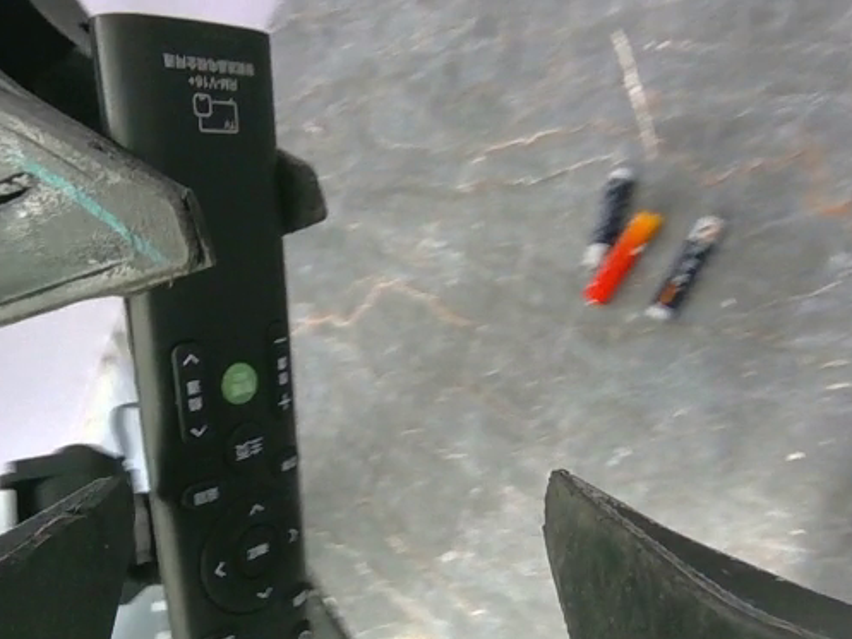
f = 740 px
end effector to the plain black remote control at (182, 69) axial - 5.8 cm
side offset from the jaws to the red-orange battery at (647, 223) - right by 12.7 cm
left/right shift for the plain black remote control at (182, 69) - left by 2.9 cm
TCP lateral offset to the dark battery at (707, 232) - right by 14.4 cm
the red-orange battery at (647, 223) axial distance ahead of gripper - 16.8 cm
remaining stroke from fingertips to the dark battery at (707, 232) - 15.3 cm
